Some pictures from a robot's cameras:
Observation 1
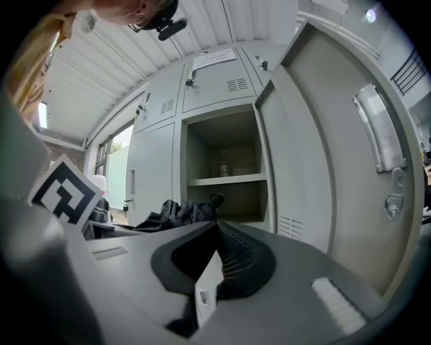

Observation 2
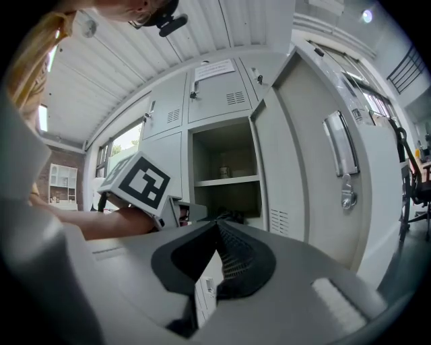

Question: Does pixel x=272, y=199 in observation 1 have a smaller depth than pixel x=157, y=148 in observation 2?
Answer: Yes.

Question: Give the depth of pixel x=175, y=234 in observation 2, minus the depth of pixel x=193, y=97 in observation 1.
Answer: -0.247 m.

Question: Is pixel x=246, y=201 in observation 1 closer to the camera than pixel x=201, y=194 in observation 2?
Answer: No.

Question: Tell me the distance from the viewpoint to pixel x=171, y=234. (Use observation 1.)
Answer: Around 0.070 m.

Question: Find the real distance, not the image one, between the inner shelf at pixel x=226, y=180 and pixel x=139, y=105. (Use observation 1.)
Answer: Around 0.546 m.

